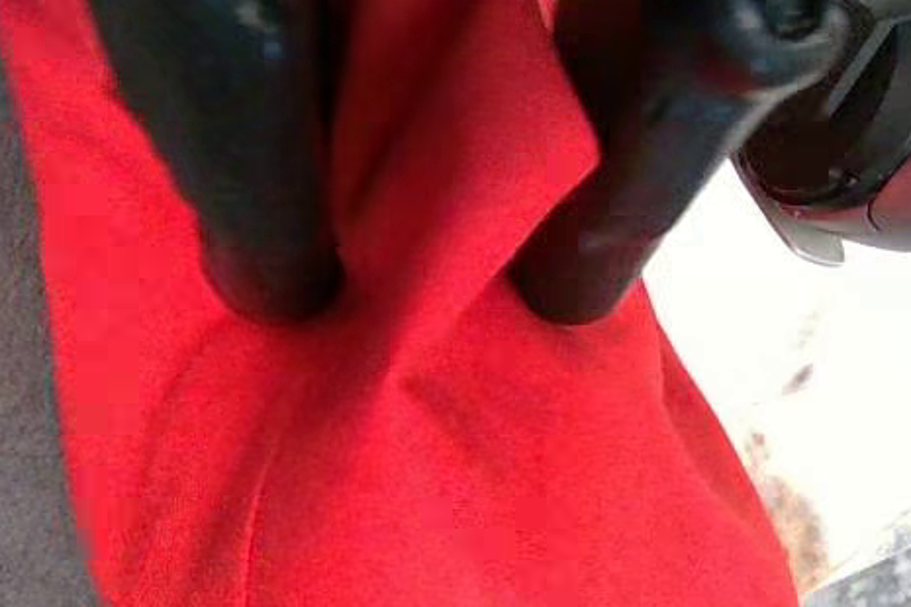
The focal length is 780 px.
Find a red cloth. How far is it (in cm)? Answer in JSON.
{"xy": [435, 547], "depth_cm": 8.0}
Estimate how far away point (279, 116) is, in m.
0.057
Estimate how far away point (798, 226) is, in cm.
31.7
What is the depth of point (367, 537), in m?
0.078
